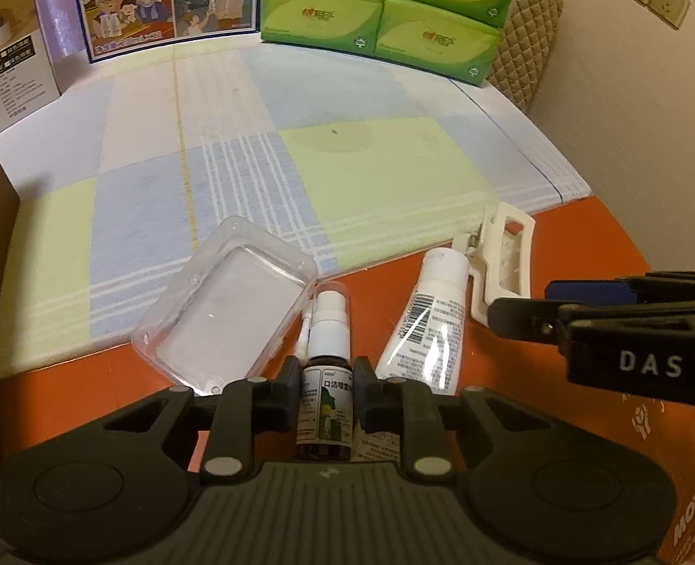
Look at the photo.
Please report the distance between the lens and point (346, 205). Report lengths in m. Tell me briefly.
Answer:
It's about 0.231 m away.
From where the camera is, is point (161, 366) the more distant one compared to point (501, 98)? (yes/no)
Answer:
no
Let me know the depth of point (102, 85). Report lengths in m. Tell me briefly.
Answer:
0.271 m from the camera.
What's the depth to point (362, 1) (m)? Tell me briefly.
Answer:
Estimated at 0.287 m.
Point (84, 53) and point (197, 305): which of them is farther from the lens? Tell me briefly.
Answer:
Point (84, 53) lies farther out.
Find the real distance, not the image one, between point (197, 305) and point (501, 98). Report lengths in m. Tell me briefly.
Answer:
They're about 0.398 m apart.
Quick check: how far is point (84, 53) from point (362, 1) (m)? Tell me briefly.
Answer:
roughly 0.366 m
